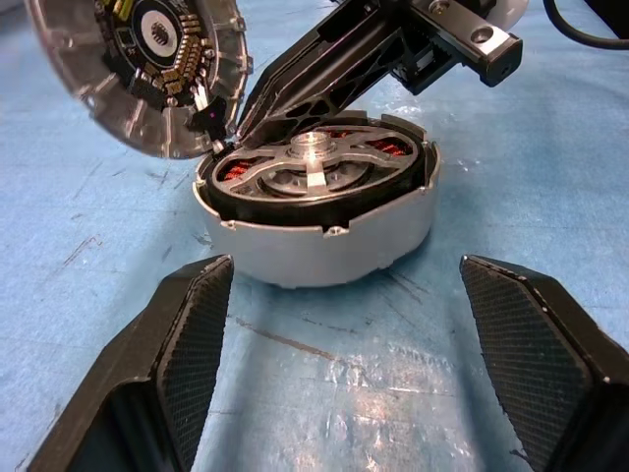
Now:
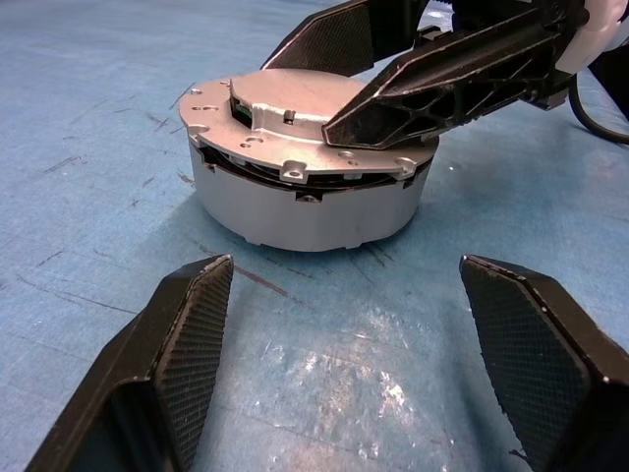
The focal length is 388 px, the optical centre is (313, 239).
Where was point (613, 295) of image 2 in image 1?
out of view
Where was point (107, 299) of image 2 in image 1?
hidden
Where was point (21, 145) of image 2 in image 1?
[33, 236]
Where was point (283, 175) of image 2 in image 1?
moved
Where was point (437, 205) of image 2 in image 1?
[460, 217]
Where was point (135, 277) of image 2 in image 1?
hidden
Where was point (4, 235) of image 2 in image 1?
[47, 347]
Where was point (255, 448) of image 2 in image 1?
out of view
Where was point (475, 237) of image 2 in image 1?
[506, 249]
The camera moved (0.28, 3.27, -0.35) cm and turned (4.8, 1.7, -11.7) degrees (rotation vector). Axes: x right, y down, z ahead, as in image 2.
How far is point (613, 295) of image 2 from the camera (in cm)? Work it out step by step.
In image 1: out of view, so can't triangulate
Depth ≈ 13.7 cm
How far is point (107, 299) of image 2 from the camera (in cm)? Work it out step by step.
In image 1: hidden, so can't triangulate
Depth ≈ 12.4 cm
